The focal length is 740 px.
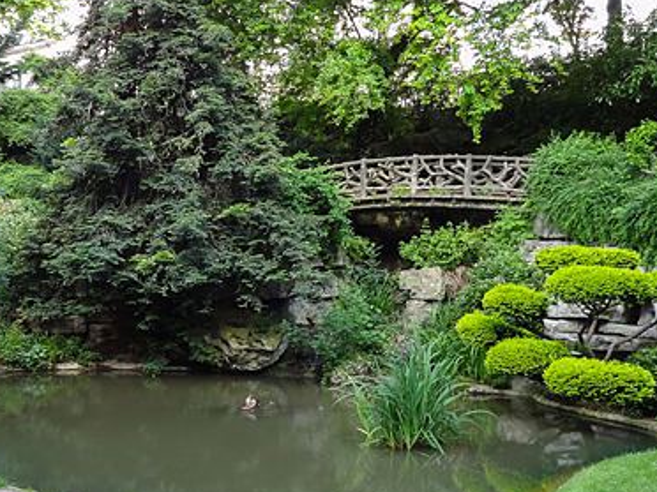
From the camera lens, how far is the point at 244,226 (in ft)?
35.9

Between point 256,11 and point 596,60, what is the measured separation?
624 centimetres

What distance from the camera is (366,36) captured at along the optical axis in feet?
46.2

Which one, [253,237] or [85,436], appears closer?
[85,436]

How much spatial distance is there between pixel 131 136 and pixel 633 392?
7.49 meters

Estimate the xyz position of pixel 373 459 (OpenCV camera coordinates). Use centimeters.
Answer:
(40, 192, 661)

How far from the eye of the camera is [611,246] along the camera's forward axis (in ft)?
31.5

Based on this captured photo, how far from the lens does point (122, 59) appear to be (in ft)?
36.3

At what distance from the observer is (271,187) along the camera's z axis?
11.1 meters

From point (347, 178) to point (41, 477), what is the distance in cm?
837

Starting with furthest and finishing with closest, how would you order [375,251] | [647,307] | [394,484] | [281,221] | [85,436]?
[375,251]
[281,221]
[647,307]
[85,436]
[394,484]

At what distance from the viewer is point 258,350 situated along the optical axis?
36.8 ft

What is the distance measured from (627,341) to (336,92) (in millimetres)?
6630

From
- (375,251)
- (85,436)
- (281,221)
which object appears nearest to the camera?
(85,436)

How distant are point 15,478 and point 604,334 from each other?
6.70 m

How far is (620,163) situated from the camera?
10.3 metres

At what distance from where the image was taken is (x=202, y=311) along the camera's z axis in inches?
428

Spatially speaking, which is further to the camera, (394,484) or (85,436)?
(85,436)

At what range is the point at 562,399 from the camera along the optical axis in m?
8.37

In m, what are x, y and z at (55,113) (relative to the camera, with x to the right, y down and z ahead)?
(-4.28, -2.07, 11.36)

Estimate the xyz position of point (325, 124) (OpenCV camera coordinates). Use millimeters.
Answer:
(-77, -2523, 15444)

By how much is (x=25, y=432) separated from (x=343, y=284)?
571 centimetres

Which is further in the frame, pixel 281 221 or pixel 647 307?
pixel 281 221
